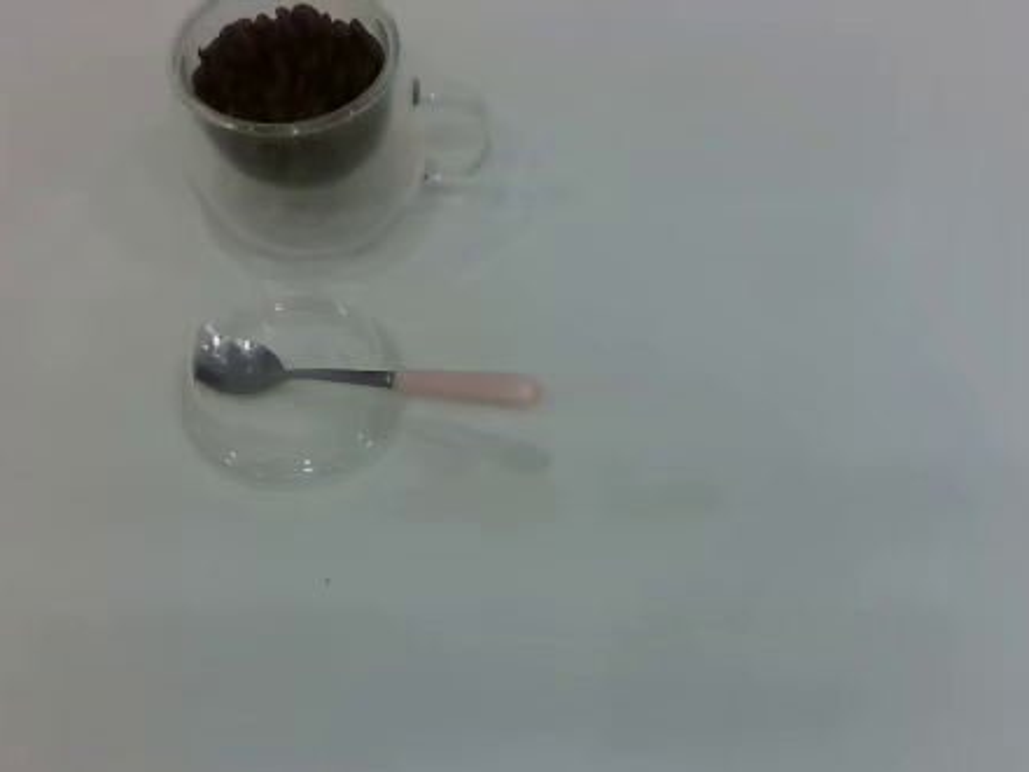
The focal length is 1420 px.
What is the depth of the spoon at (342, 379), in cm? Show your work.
Real size: about 13.5 cm
Opposite edges: (193, 360), (533, 405)
Size in pixels = sqrt((533 - 193)^2 + (405 - 360)^2) = 343 px
Depth = focal length * real size / size in pixels = 1420 * 13.5 / 343 = 55.9 cm
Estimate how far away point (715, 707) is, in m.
0.492
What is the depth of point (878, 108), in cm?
62.4
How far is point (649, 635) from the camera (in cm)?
50.5
